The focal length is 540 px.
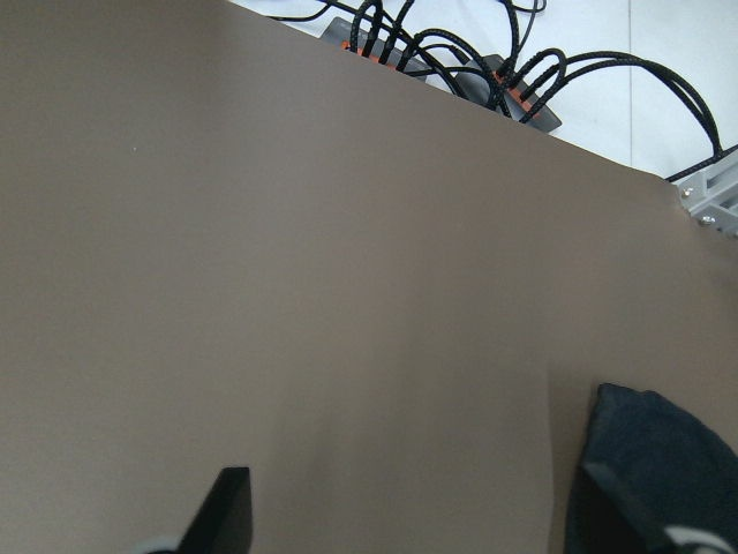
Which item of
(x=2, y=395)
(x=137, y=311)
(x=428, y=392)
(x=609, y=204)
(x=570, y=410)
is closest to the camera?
(x=2, y=395)

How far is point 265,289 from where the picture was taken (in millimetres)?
285

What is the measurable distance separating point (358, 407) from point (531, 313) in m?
0.13

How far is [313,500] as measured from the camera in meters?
0.25

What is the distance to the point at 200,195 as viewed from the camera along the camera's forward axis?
0.963 ft

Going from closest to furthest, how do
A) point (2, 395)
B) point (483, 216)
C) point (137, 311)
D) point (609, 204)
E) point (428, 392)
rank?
point (2, 395), point (137, 311), point (428, 392), point (483, 216), point (609, 204)

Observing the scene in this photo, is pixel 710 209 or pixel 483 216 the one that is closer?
pixel 483 216

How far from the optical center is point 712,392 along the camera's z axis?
13.84 inches

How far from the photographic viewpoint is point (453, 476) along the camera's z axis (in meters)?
0.27

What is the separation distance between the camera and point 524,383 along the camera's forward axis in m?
0.31

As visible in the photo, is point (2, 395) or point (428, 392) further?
point (428, 392)

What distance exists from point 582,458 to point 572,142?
0.32 metres

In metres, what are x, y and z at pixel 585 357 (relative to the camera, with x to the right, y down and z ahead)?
(0.134, 0.048, 0.333)

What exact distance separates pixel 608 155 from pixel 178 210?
16.19 inches

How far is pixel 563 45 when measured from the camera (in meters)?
0.54

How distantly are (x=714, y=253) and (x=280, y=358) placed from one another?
0.34 metres

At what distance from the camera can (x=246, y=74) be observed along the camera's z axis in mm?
332

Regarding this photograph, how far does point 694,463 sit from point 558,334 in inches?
4.37

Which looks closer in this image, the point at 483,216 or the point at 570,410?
the point at 570,410

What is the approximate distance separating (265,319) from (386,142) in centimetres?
14.6

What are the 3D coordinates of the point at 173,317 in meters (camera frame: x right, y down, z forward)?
(-0.096, 0.019, 0.263)

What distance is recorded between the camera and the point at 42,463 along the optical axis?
22.0 cm

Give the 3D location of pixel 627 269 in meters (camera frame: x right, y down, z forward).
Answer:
(0.182, -0.007, 0.377)
